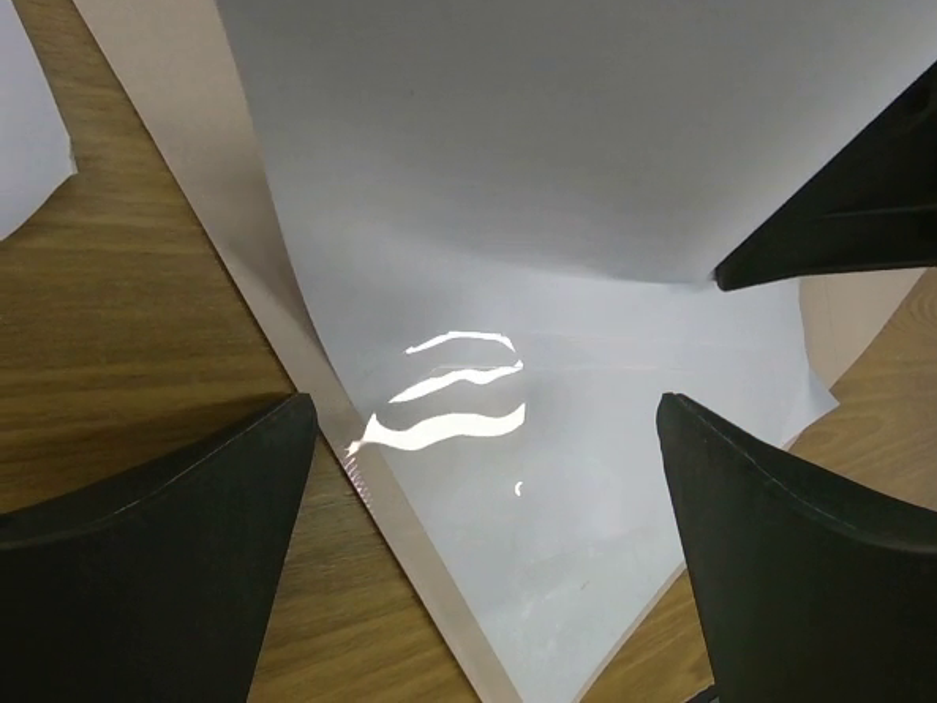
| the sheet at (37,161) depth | 106mm |
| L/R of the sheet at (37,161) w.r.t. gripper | left |
